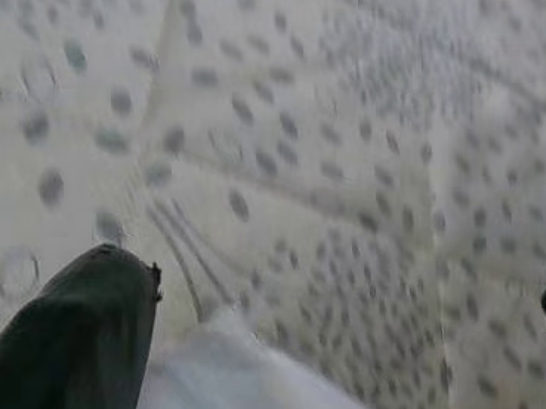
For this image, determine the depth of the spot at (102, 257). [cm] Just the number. 10
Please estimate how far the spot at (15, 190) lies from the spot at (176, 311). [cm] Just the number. 4
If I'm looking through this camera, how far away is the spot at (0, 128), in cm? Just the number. 14
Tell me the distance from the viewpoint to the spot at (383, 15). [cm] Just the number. 25
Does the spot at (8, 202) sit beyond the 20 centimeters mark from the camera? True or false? False
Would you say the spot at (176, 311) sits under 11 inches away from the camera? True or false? True
